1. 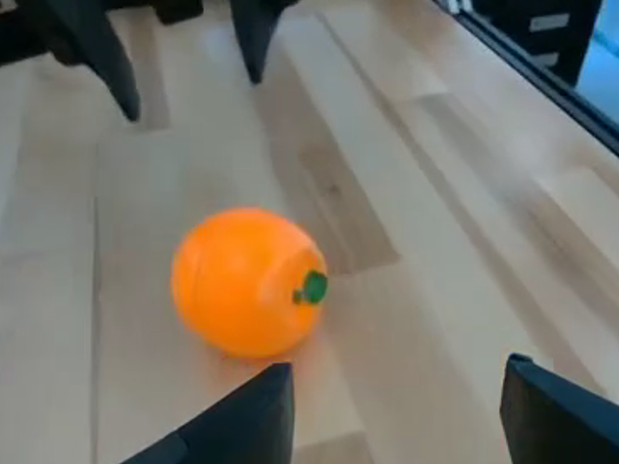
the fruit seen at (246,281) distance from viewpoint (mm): 184
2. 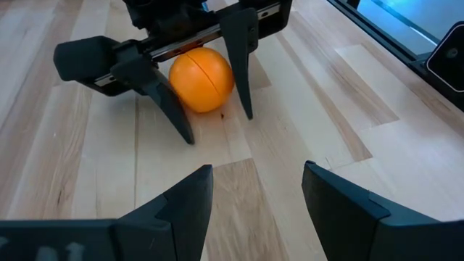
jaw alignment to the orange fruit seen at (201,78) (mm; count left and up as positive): (+35, +33)
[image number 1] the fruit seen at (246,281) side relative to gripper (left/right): left
